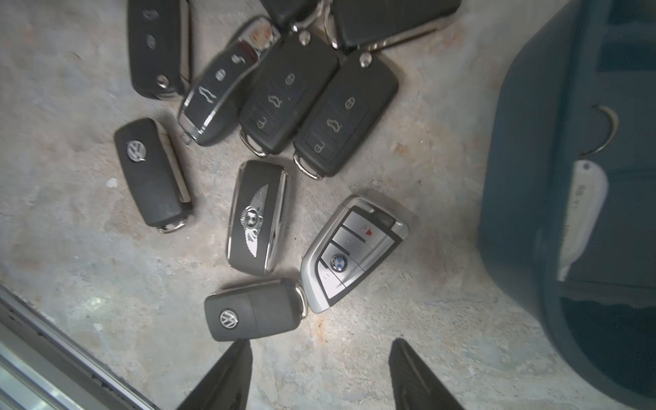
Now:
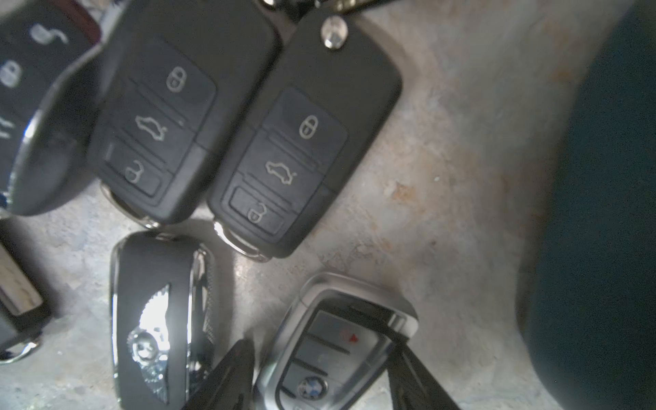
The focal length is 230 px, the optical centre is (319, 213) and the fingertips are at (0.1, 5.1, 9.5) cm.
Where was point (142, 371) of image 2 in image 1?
[246, 235]
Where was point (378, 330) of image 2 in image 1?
[384, 230]
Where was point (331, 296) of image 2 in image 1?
[359, 204]
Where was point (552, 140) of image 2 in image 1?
[491, 121]
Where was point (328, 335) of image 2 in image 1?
[355, 227]
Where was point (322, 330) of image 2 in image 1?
[351, 224]
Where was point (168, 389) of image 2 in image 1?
[257, 249]
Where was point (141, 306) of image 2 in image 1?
[252, 195]
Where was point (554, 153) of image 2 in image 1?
[492, 127]
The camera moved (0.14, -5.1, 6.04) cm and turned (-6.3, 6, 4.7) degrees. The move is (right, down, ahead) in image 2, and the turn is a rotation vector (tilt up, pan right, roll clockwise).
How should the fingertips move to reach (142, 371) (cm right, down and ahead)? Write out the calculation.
In image 1: (246, 235)
Lens distortion: small
With the camera's turn undone = (246, 235) rotated by (6.3, -6, -4.7) degrees = (220, 217)
Parallax in y = 217 − 371 = -154 px
Pixels from centre = 217 − 213 = 4 px
Depth = (focal length × move down − pixels from centre × move ahead) / parallax = (230 × (-5.1) − 4 × 6.04) / (-154) = (-1173 − 24.16) / (-154) = -1197.16 / (-154) = 7.8 cm
Right of the camera ≈ -6.1 cm
Down from the camera ≈ 5.0 cm
Offset = (right, down, depth) − fingertips = (-6.1, 5.0, 7.8) − (0.1, 5.1, 9.5) = (-6.2, -0.1, -1.7) cm
Is that point where the fingertips would close? no
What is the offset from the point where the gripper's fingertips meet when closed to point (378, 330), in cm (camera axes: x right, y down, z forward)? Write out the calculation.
In image 1: (384, 230)
Lens distortion: small
With the camera's turn undone = (384, 230) rotated by (6.3, -6, -4.7) degrees = (359, 200)
Parallax in y = 200 − 330 = -130 px
Pixels from centre = 200 − 213 = -13 px
Depth = (focal length × move down − pixels from centre × move ahead) / parallax = (230 × (-5.1) − (-13) × 6.04) / (-130) = (-1173 − (-78.52)) / (-130) = -1094.48 / (-130) = 8.4 cm
Right of the camera ≈ 2.2 cm
Down from the camera ≈ 4.0 cm
Offset = (right, down, depth) − fingertips = (2.2, 4.0, 8.4) − (0.1, 5.1, 9.5) = (2.1, -1.1, -1.1) cm
Is that point where the fingertips would close? maybe
